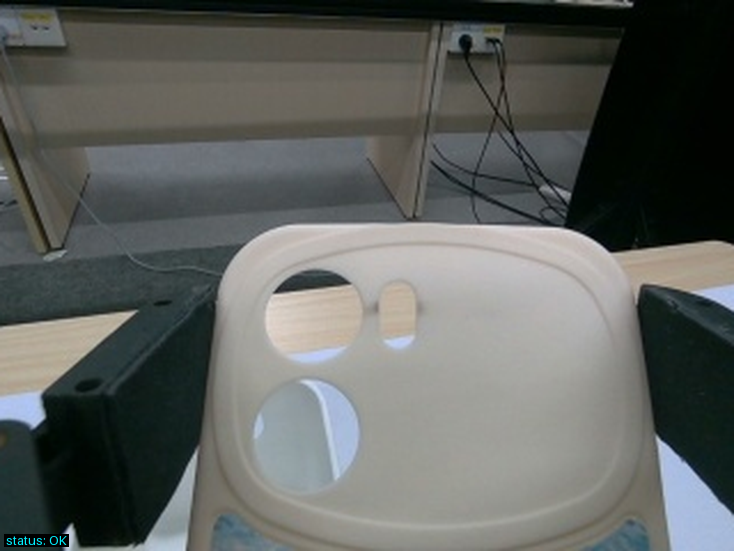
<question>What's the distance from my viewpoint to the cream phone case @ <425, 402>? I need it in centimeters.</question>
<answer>9</answer>
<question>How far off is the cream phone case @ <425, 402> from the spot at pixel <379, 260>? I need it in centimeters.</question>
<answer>3</answer>
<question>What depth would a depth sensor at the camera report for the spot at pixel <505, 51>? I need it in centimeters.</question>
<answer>148</answer>
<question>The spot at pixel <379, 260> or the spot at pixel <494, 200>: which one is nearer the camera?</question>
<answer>spot at pixel <379, 260></answer>
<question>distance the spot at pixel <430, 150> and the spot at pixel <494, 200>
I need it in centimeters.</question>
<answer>40</answer>
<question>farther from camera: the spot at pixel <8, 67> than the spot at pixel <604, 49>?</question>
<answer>Nope.</answer>
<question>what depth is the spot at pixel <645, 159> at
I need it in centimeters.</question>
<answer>128</answer>
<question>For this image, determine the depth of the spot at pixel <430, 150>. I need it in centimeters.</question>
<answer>170</answer>
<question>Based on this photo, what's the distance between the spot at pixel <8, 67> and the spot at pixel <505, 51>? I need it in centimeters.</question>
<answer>136</answer>
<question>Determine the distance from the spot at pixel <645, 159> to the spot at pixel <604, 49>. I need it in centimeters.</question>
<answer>50</answer>
